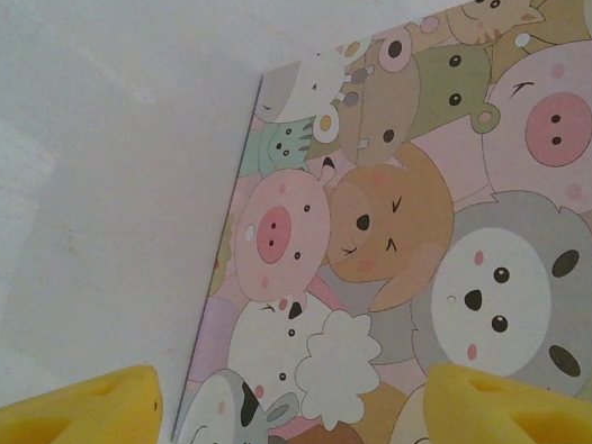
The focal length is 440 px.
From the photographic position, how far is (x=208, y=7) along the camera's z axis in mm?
224

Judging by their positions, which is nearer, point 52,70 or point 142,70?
point 52,70

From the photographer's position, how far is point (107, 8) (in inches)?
7.19

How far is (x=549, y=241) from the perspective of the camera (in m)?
0.15

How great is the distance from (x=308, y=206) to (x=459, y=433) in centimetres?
14.8

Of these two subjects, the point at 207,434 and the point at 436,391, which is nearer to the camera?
the point at 436,391

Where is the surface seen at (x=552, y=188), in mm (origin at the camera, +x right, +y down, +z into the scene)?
(88, -12, 153)

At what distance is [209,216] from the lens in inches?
8.90

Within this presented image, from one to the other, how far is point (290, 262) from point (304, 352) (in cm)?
4.3

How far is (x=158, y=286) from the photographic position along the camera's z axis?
0.20 meters

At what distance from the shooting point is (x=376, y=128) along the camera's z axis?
0.674 ft

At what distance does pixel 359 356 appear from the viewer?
0.18 metres

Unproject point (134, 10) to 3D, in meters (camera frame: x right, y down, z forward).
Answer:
(-0.071, -0.093, 0.192)

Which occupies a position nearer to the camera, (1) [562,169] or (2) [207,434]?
(1) [562,169]

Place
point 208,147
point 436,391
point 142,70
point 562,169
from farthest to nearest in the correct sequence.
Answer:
point 208,147 > point 142,70 > point 562,169 > point 436,391

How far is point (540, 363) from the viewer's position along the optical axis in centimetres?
13.9

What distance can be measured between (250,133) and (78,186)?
104 mm

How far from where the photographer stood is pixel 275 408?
0.19 m

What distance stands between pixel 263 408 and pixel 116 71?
0.523ft

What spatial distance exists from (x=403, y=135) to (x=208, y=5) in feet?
0.40

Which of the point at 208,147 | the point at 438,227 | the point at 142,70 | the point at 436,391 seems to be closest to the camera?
the point at 436,391

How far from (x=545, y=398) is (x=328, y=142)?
6.49 inches

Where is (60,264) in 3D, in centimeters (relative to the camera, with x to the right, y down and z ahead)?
(-9.1, 1.7, 16.8)
